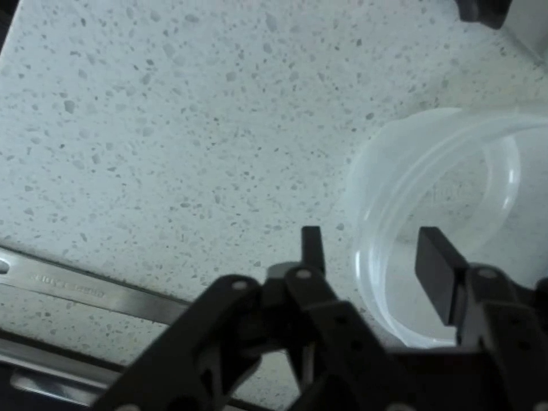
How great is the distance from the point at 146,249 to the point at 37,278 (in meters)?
0.057

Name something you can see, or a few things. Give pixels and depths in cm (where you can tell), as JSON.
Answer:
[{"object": "clear round plastic tub", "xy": [500, 170]}, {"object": "speckled pale counter", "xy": [180, 142], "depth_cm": 20.2}]

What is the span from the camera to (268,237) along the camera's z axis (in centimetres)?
22.9

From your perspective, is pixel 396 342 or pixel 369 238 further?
pixel 396 342

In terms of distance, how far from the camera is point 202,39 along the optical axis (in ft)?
0.602

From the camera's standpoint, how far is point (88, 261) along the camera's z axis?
0.731 ft

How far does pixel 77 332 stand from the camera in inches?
9.44

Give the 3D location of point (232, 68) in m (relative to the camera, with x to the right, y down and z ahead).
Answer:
(-0.019, -0.062, 0.190)

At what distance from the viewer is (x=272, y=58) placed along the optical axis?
190 mm

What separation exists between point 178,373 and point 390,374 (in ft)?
0.139

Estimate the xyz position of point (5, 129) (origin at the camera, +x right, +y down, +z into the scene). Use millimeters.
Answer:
(-118, -34, 191)

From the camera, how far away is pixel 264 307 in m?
0.118

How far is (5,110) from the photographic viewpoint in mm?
187

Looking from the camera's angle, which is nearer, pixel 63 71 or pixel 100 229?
pixel 63 71

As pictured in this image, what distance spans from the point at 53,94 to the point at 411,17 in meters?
0.163

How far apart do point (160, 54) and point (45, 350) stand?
176 millimetres

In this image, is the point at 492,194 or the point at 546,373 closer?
the point at 546,373

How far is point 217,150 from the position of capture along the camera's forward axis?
0.206m
